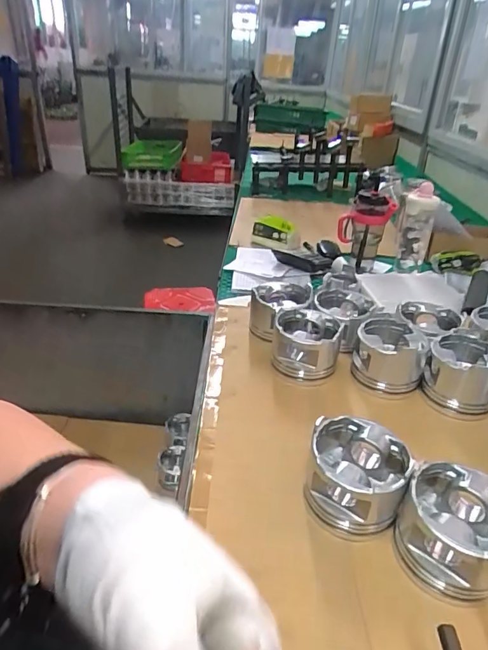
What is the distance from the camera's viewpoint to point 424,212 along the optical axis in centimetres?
122.0

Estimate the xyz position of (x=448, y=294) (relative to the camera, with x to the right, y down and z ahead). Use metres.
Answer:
(0.548, -0.082, 1.190)

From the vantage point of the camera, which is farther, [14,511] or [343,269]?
[343,269]

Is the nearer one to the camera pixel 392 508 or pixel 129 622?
pixel 129 622

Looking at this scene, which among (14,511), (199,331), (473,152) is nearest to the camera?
(14,511)

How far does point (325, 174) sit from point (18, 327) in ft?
4.75

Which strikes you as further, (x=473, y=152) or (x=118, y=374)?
(x=473, y=152)

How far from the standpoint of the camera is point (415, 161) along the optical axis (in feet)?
8.20

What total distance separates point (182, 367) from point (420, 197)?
2.661 feet

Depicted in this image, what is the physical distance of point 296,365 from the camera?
2.150ft

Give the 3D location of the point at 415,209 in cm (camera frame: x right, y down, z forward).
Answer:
(46.6, -31.6, 121.2)

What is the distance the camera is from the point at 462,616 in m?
0.39

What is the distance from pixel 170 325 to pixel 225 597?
1.10 metres

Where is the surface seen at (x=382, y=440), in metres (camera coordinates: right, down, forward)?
(0.148, 0.124, 0.475)

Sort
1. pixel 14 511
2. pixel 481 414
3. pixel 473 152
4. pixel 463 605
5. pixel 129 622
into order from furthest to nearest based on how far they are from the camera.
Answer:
pixel 473 152
pixel 481 414
pixel 463 605
pixel 14 511
pixel 129 622

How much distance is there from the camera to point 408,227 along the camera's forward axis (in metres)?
1.25

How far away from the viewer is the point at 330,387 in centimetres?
67.6

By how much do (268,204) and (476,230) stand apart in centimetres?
74.1

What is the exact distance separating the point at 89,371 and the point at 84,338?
10.3 centimetres

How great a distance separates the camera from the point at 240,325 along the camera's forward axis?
0.82 m

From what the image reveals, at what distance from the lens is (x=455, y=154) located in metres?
2.04

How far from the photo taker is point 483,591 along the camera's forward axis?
390mm

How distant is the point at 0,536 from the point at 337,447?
36.6 centimetres
